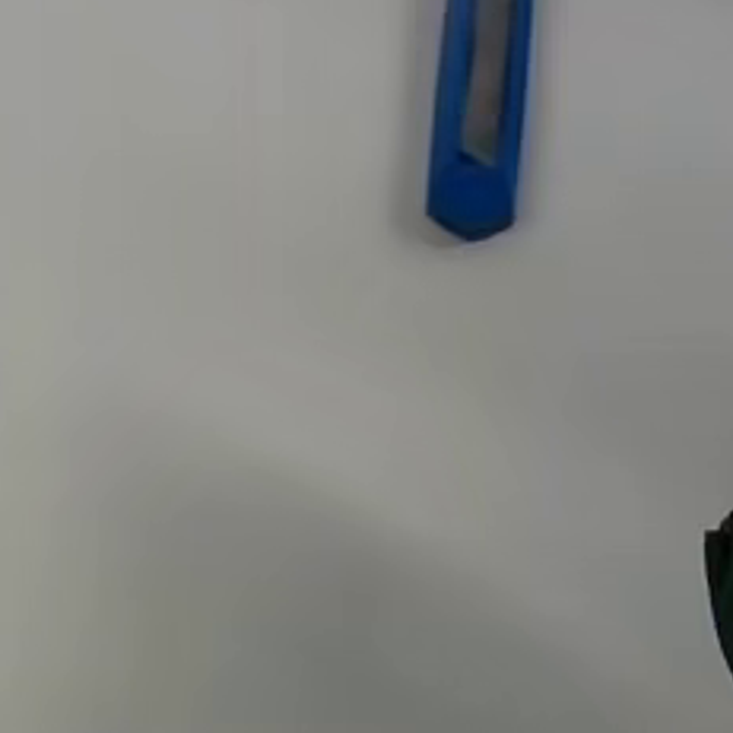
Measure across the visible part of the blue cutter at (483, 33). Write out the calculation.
Actual size ≈ 1.4 cm
Endpoints: (445, 30), (530, 38)
Apparent size = √((530 − 445)² + (38 − 30)²) = 85 px
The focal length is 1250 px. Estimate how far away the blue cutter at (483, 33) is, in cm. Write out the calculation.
Depth = focal length × actual size ÷ apparent size = 1250 × 1.4 ÷ 85 = 20.6 cm
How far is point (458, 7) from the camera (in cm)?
21.8
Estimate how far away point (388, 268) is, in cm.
18.1
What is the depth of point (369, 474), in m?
0.15
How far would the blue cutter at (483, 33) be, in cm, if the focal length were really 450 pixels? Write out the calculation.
Depth = focal length × actual size ÷ apparent size = 450 × 1.4 ÷ 85 = 7.4 cm
